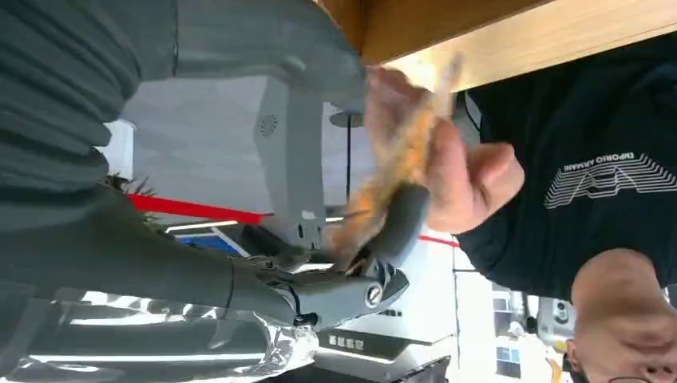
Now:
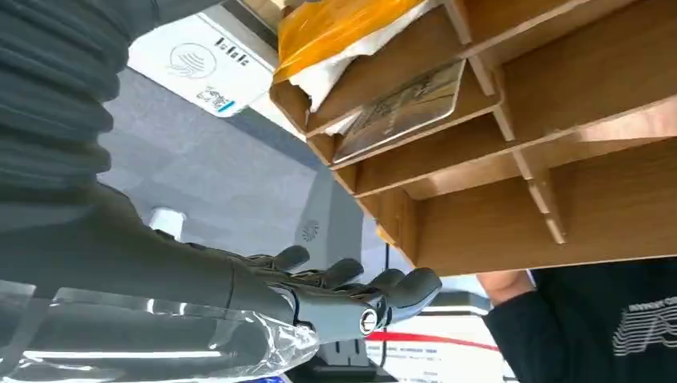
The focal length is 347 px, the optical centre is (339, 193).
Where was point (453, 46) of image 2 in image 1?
out of view
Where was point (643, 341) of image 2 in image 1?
[571, 195]
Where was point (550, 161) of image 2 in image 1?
out of view
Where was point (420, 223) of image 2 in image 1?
[365, 17]
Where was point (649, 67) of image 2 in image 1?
out of view
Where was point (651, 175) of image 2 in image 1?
out of view
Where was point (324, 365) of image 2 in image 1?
[288, 249]
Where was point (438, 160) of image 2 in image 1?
out of view
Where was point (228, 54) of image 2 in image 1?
out of view
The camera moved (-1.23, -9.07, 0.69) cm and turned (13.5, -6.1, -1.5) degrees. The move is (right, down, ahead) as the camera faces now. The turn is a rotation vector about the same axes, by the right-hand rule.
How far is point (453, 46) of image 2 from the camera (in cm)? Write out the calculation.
In image 1: out of view, so can't triangulate
Depth by eye ~ 14.6 cm
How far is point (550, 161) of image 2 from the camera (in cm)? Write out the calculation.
In image 1: out of view, so can't triangulate
Depth by eye ~ 21.6 cm
